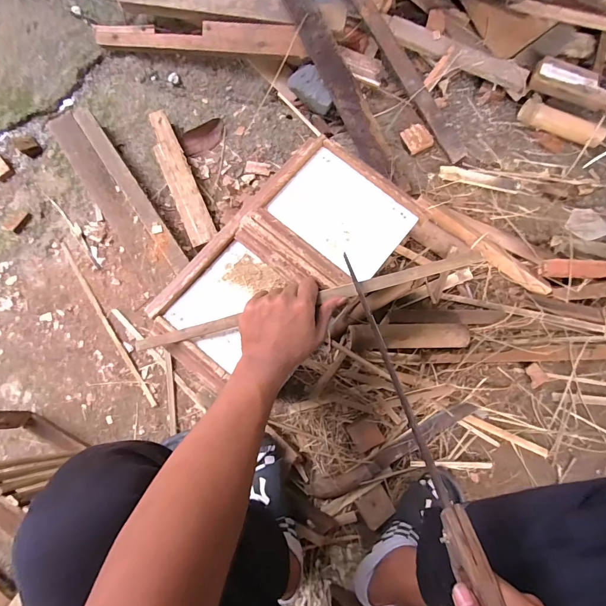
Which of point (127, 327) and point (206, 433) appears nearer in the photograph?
point (206, 433)

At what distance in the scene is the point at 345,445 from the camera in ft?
2.342

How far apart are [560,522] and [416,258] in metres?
0.498

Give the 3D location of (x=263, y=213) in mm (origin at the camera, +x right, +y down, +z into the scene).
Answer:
(-54, -121, 480)

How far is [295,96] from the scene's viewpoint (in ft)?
2.861

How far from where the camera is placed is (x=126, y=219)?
0.756 metres

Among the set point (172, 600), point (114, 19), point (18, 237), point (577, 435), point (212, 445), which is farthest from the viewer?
point (114, 19)

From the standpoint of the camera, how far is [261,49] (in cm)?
82.3

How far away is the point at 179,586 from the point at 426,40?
1.071 m

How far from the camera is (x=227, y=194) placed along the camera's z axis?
808 mm

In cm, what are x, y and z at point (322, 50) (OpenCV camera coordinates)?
(4.1, -52.0, 72.9)

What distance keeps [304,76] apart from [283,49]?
0.079m

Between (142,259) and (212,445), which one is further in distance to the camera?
(142,259)

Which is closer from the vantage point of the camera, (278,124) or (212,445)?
(212,445)

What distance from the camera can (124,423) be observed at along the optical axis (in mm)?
715

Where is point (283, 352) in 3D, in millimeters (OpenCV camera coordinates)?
(-22, 58, 410)

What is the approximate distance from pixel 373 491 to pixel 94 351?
63.7 centimetres

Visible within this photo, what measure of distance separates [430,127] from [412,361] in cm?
53.0

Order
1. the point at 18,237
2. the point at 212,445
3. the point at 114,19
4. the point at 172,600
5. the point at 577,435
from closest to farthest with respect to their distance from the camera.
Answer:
the point at 172,600, the point at 212,445, the point at 577,435, the point at 18,237, the point at 114,19

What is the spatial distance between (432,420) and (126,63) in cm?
113.0

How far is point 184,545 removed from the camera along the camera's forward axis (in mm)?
228

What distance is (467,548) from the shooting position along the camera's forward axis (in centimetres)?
31.7

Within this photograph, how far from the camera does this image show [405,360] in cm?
74.3
